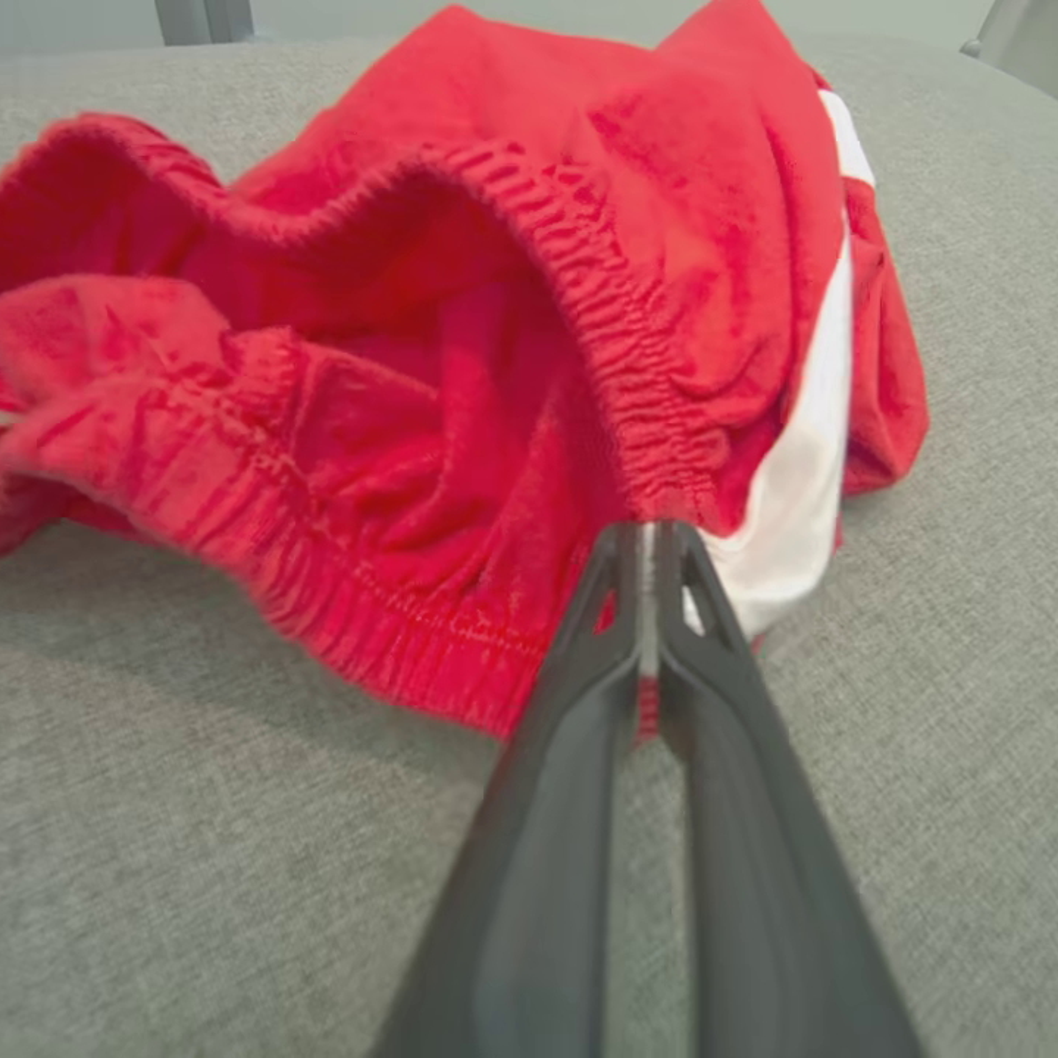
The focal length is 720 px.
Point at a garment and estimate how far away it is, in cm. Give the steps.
Pixel: (516, 325)
Edges: (289, 144), (456, 718)
Size in pixels = sqrt((456 - 289)^2 + (718 - 144)^2) = 598 px
Real size ≈ 10.8 cm
Distance = focal length * real size / size in pixels = 720 * 10.8 / 598 = 13.0 cm
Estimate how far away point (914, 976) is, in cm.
12.7
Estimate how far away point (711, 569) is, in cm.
9.2
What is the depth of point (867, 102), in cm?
37.6
